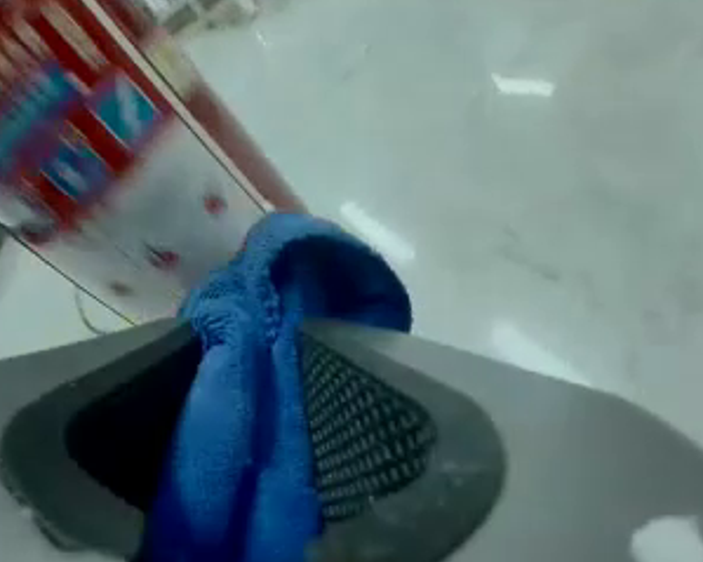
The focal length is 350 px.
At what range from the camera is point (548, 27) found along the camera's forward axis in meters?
0.371

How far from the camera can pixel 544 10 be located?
15.30 inches

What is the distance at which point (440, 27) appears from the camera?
0.484 meters

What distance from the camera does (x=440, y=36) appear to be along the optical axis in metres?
0.471

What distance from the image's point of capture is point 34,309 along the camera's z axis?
1.965ft

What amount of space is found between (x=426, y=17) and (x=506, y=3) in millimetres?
145

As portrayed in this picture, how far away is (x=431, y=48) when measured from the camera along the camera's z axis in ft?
1.531

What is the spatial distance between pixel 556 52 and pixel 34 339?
3.076 ft

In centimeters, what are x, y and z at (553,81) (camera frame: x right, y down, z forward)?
(23.0, -19.3, 33.5)

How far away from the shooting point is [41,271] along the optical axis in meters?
0.693

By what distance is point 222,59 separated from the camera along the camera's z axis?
1000 mm

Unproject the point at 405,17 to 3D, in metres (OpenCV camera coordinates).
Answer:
(0.127, -0.471, 0.552)
